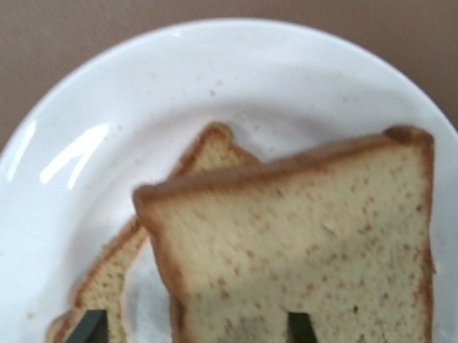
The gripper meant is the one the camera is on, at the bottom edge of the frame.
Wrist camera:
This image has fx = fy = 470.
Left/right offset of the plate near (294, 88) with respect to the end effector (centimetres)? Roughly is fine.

4 cm to the right

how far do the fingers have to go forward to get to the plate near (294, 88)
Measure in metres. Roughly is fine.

0.05 m

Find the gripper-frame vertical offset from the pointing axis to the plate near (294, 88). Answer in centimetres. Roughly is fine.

9 cm up

